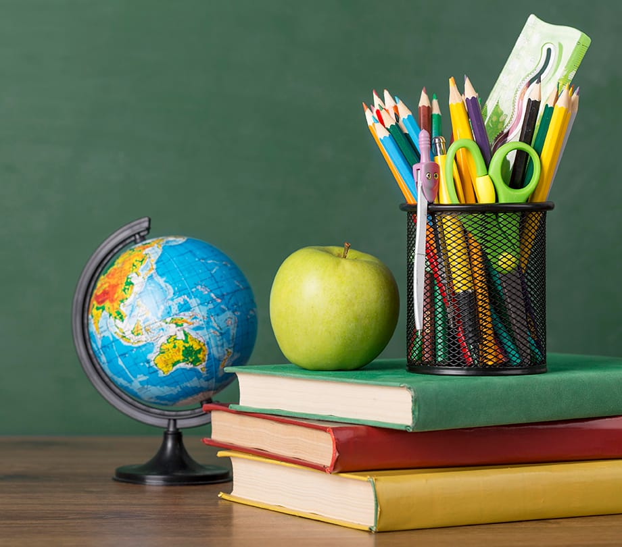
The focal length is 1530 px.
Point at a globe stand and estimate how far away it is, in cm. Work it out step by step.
Position in the image: (169, 419)
Endpoints: (92, 255), (179, 484)
Apparent span = √((179 - 92)² + (484 - 255)²) = 245 px
Physical span ≈ 16.3 cm
Distance from the camera = focal length · physical span / apparent span = 1530 · 16.3 / 245 = 101.8 cm
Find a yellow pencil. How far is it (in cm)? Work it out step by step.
Position in the image: (461, 133)
Endpoints: (451, 76), (470, 202)
Apparent span = √((470 - 451)² + (202 - 76)²) = 127 px
Physical span ≈ 7.4 cm
Distance from the camera = focal length · physical span / apparent span = 1530 · 7.4 / 127 = 89.1 cm
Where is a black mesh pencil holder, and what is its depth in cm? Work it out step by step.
Position in the image: (480, 290)
Endpoints: (470, 374), (488, 204)
Apparent span = √((488 - 470)² + (374 - 204)²) = 171 px
Physical span ≈ 9.9 cm
Distance from the camera = focal length · physical span / apparent span = 1530 · 9.9 / 171 = 88.6 cm
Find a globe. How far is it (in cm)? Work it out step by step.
Position in the image: (163, 338)
Endpoints: (147, 217), (177, 484)
Apparent span = √((177 - 147)² + (484 - 217)²) = 269 px
Physical span ≈ 17.4 cm
Distance from the camera = focal length · physical span / apparent span = 1530 · 17.4 / 269 = 99.0 cm
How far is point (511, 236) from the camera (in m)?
0.885
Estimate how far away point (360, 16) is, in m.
1.354
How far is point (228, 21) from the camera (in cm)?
133.3
